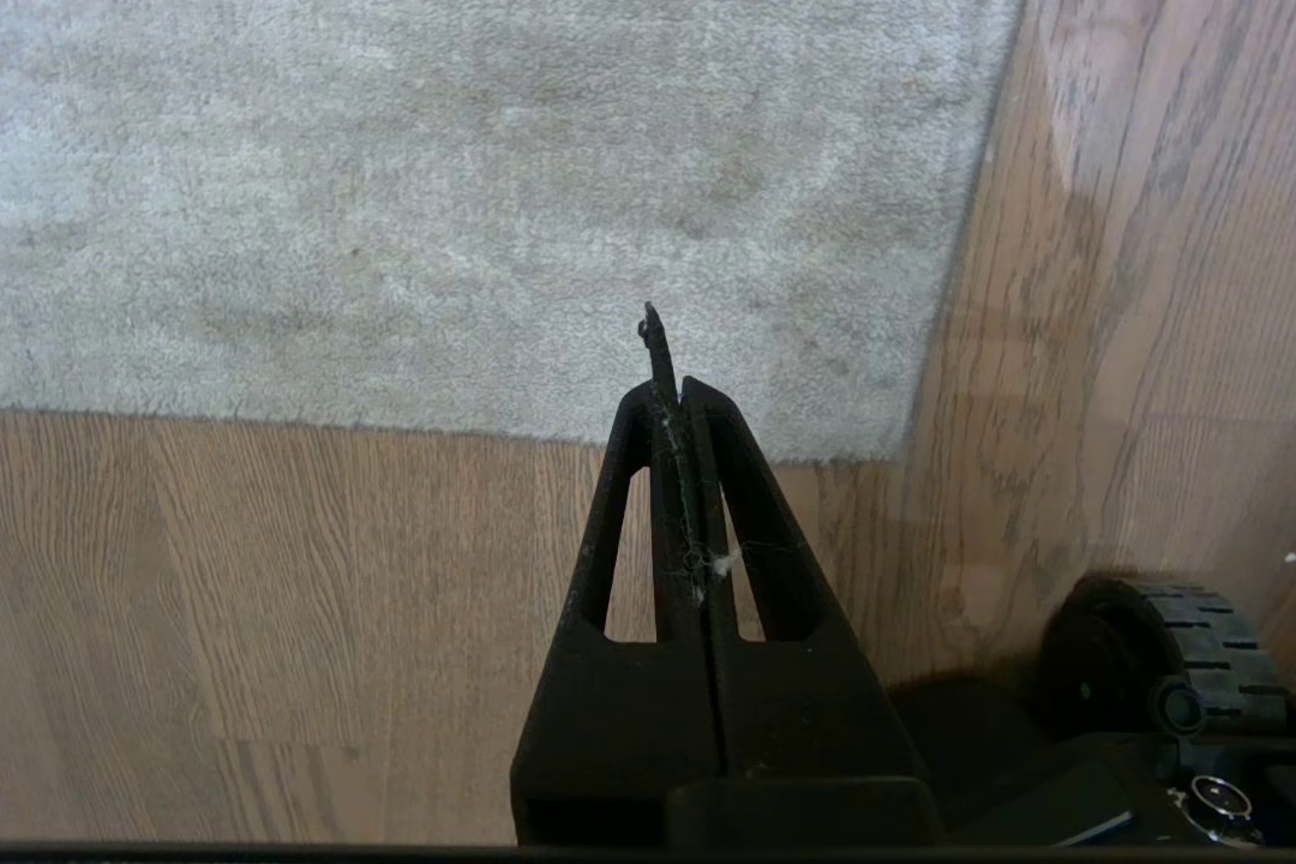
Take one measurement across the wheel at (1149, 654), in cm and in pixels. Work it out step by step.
Physical size ≈ 13.5 cm
Opposite edges: (1040, 655), (1264, 653)
Apparent size = √((1264 - 1040)² + (655 - 653)²) = 224 px
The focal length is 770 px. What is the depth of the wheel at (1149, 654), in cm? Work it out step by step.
Depth = focal length × physical size / apparent size = 770 × 13.5 / 224 = 46.4 cm
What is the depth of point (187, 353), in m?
0.47
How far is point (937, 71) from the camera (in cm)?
39.2
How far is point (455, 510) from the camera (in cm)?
52.3
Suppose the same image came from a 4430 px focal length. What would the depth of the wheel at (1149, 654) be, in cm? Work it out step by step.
Depth = focal length × physical size / apparent size = 4430 × 13.5 / 224 = 267.0 cm
